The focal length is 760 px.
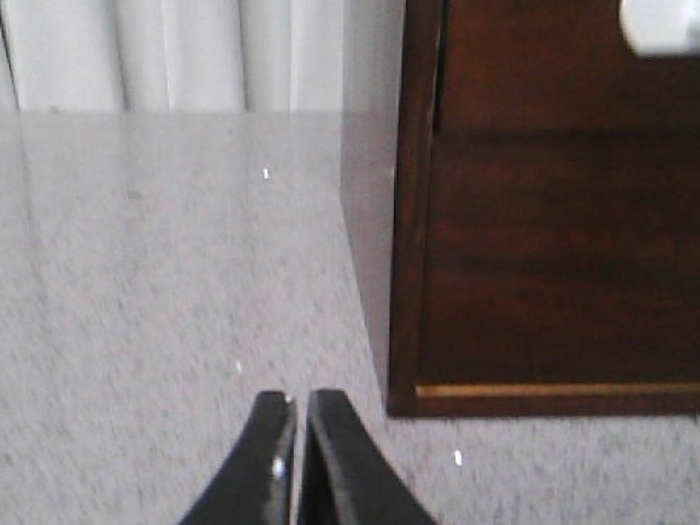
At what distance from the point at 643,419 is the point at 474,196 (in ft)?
0.402

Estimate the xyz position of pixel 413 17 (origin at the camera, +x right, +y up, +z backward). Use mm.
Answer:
(21, 81, -249)

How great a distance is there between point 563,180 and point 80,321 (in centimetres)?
25.4

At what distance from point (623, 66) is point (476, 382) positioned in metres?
0.133

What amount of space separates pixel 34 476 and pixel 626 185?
0.244 meters

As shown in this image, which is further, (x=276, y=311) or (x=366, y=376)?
(x=276, y=311)

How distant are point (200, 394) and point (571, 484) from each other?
15.5 centimetres

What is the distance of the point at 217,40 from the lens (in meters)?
0.780

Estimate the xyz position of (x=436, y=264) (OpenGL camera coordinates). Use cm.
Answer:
(3.2, 0.0, -29.0)

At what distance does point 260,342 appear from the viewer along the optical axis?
1.237 ft

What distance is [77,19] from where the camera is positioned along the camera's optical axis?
75.8 cm

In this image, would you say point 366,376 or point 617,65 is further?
point 366,376

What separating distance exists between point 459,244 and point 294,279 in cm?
17.2

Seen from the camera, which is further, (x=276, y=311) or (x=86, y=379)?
(x=276, y=311)

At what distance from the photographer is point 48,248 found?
480mm

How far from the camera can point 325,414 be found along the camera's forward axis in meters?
0.098

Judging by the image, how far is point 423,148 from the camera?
26.8 cm

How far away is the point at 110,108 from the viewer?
801mm

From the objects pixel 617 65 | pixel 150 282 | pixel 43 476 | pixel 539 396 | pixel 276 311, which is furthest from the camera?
pixel 150 282

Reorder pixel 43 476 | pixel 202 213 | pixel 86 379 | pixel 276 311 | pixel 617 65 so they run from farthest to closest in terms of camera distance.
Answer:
1. pixel 202 213
2. pixel 276 311
3. pixel 86 379
4. pixel 43 476
5. pixel 617 65

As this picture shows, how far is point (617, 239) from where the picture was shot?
29.1 cm

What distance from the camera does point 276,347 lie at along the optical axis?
37.3 cm

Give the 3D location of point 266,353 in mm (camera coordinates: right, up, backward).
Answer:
(-40, -44, -367)
